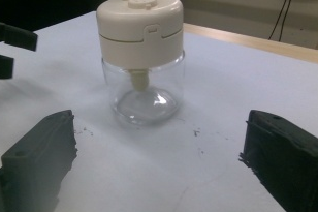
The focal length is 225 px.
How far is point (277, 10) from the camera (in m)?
1.221
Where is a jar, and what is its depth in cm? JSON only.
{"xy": [143, 61], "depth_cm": 19.3}
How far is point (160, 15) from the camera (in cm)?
17.7
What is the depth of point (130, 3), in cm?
18.3
